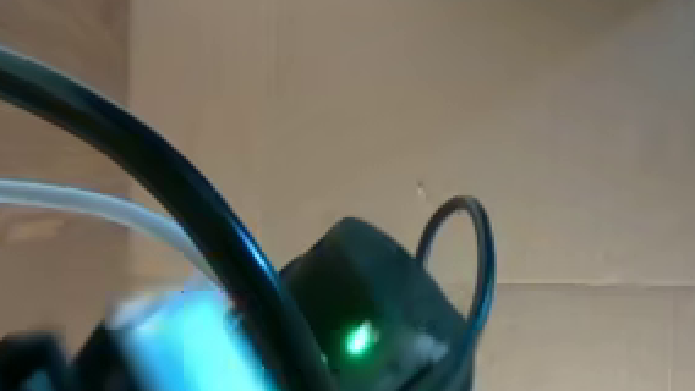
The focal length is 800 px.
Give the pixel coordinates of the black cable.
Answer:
[50,86]

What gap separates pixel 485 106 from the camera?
93.2cm

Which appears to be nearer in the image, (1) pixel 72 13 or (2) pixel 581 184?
(1) pixel 72 13

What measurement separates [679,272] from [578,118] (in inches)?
8.30

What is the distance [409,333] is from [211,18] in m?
0.796

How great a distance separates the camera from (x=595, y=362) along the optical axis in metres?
0.919

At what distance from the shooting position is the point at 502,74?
0.929 meters

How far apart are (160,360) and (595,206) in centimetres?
82.6

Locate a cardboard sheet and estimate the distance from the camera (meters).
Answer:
(537, 150), 0.925 meters

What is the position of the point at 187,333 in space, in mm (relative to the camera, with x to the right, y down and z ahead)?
(-33, 29, 163)

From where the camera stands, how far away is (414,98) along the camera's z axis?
0.943 m

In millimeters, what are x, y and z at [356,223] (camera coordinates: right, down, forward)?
(3, 10, 279)

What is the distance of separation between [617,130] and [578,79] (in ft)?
0.243

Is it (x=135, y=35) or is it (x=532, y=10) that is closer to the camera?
(x=532, y=10)

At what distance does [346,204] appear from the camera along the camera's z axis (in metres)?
0.955

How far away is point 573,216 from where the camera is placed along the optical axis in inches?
36.23

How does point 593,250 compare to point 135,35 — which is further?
point 135,35

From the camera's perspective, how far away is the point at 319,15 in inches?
37.76

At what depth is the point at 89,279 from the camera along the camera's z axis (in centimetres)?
88.5
